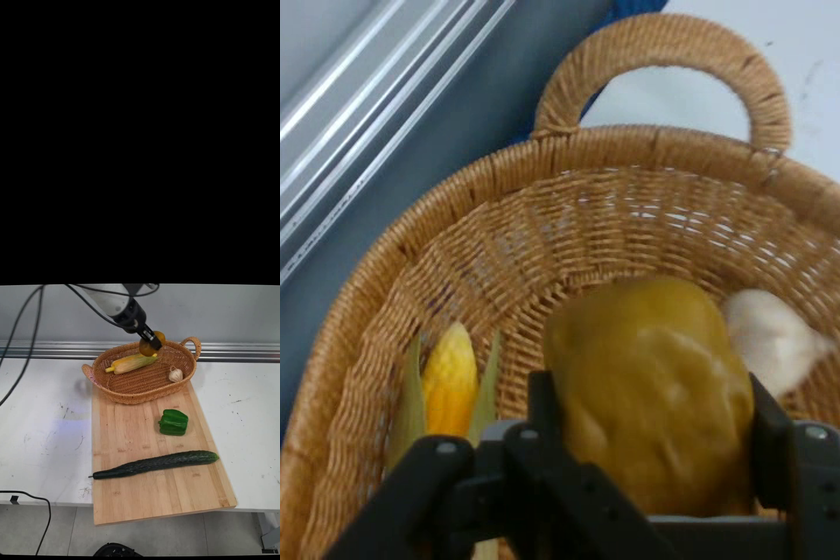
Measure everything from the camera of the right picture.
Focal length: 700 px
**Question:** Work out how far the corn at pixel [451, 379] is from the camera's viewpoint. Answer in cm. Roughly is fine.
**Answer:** Approximately 34 centimetres.

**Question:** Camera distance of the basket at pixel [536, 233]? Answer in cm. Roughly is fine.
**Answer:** It's about 37 centimetres away.

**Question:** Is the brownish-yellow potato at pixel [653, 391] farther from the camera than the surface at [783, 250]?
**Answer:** No.

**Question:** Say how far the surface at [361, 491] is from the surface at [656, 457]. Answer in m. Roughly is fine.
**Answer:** I get 0.21 metres.

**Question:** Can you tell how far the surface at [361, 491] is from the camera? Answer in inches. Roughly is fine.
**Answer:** Close to 12 inches.

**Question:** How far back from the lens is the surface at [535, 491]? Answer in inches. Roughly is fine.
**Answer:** Roughly 5 inches.

